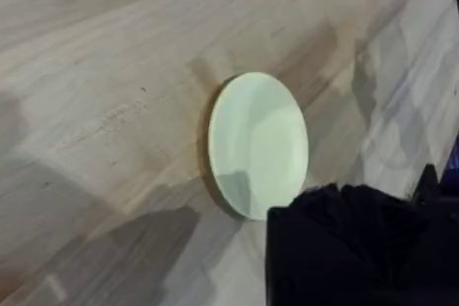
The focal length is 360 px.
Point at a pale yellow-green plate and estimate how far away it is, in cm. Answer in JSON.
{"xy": [257, 131], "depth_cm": 28.4}
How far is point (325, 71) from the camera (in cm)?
36.9
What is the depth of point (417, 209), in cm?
15.9
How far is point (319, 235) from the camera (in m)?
0.146
